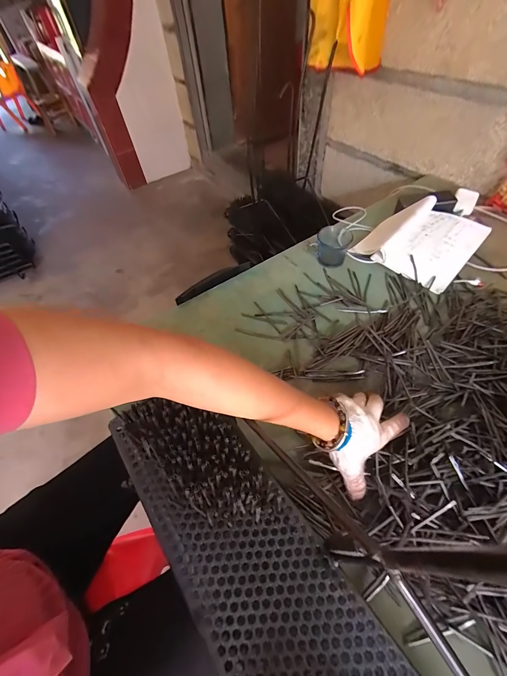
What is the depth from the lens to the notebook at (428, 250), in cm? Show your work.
Edge pixels: (348, 253), (491, 228)
Physical size parallel to the image plane: about 33.1 cm
Apparent size = sqrt((491 - 348)^2 + (253 - 228)^2) = 145 px
Focal length: about 290 px
Depth = focal length * physical size / apparent size = 290 * 33.1 / 145 = 66.2 cm
